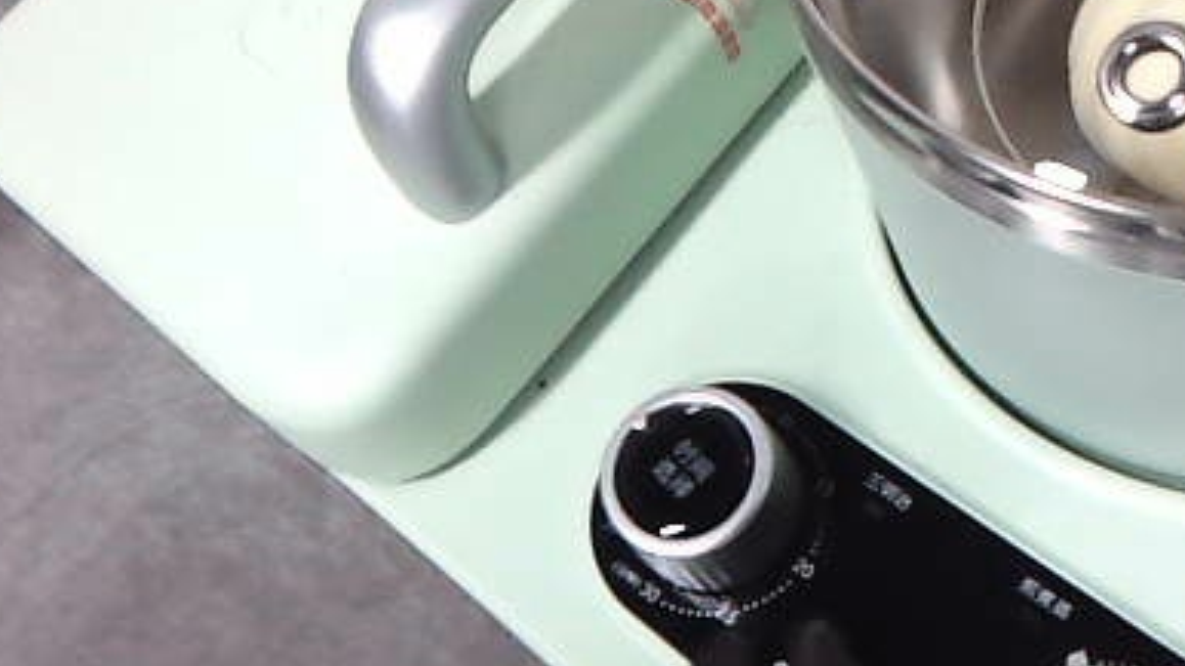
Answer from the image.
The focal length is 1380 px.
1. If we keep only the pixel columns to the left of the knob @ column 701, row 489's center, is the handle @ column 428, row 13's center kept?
yes
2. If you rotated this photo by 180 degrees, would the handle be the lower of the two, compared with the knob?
yes
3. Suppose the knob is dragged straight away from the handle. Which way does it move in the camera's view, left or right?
right
